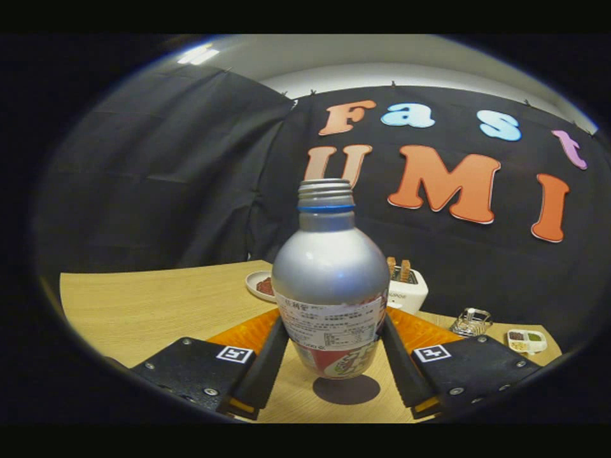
Prompt: Range to the point at (x=364, y=151)? Roughly is fine.
Response: Roughly 0.76 m from the viewpoint.

Prompt: How far is the point at (x=503, y=189) beyond the point at (x=342, y=285) as seen from the camera? Roughly is fine.
Response: Approximately 0.35 m.

Prompt: Of the point at (x=252, y=352) and the point at (x=330, y=97), which sits deeper in the scene?
Response: The point at (x=330, y=97) is deeper.

Prompt: Estimate depth: the point at (x=273, y=151). Roughly is fine.
Response: 0.94 m.

Prompt: How much is the distance from the point at (x=252, y=352) to the point at (x=330, y=97)? Roughly is fine.
Response: Roughly 1.16 m in a straight line.

Prompt: Could you tell me how far apart the point at (x=386, y=215) and the point at (x=342, y=285) really are? Roughly is fine.
Response: It's about 0.68 m.

Prompt: Roughly how far is the point at (x=364, y=151) from the point at (x=273, y=151) in the actual scene? Roughly is fine.
Response: Somewhere around 0.44 m.

